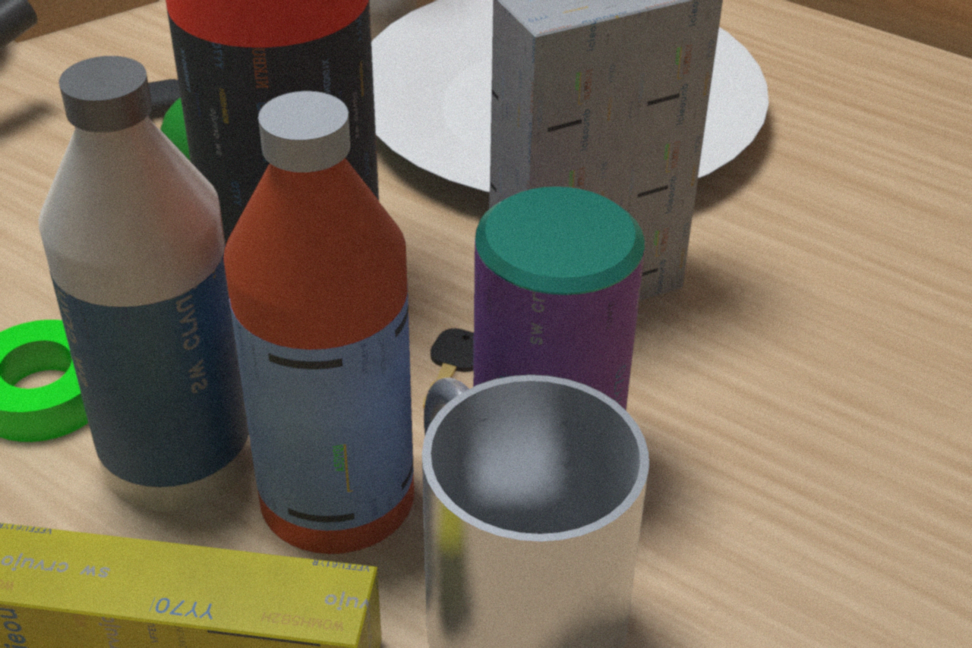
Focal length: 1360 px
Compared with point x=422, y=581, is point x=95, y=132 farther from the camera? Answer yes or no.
no
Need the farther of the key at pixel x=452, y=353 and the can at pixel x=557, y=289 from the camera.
It's the key.
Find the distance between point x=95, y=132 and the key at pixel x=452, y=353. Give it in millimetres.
Looks like 226 millimetres.
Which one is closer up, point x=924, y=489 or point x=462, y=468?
Closer: point x=462, y=468
